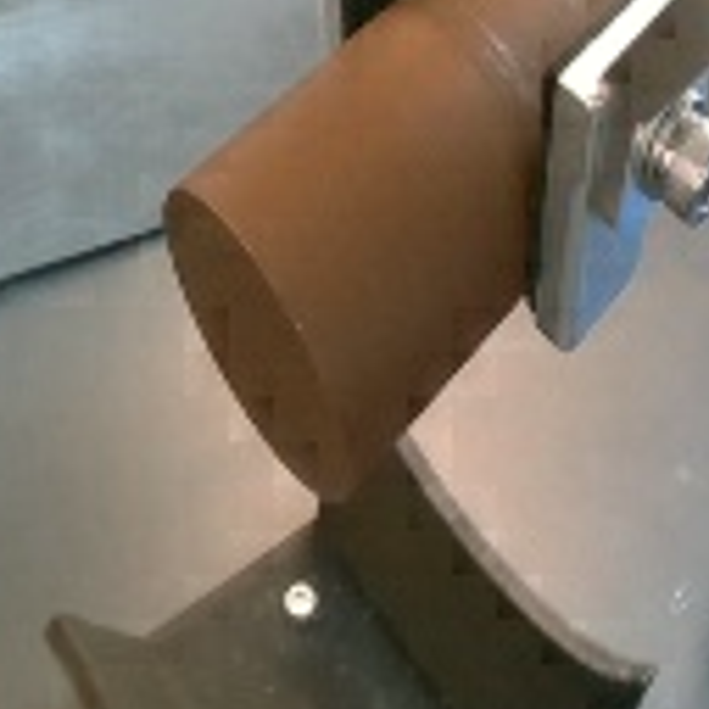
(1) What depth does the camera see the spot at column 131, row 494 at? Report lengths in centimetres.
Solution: Approx. 32.0 centimetres
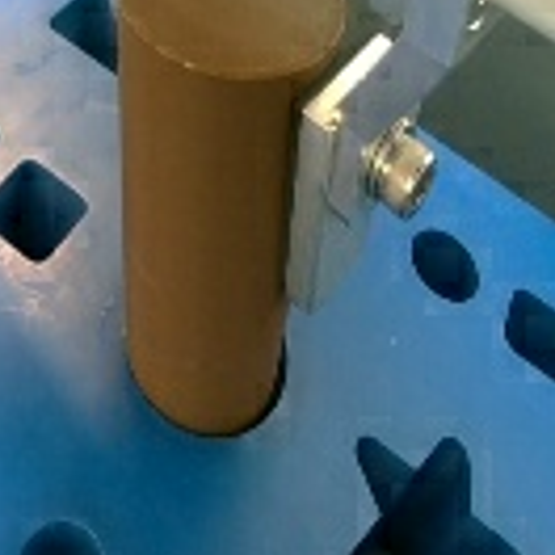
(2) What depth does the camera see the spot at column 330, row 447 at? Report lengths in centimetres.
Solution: Approx. 16.5 centimetres
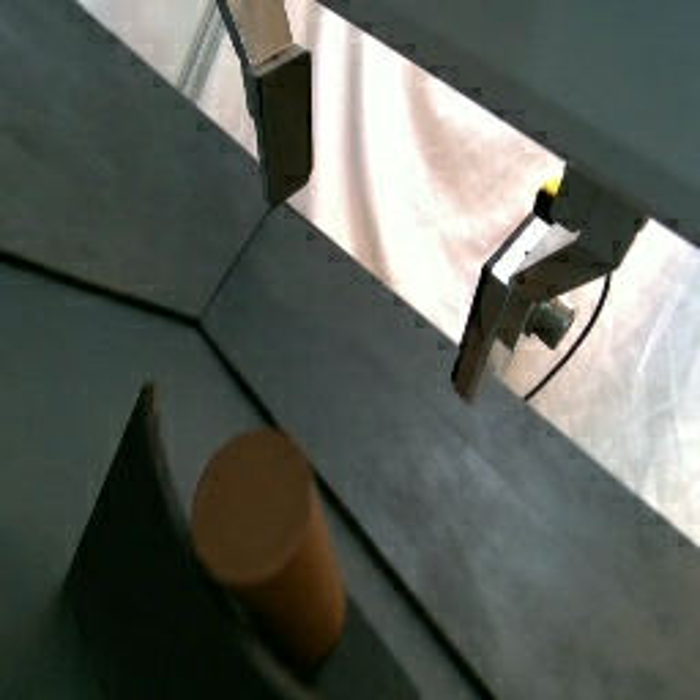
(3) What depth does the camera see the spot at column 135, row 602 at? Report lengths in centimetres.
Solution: Approx. 15.2 centimetres
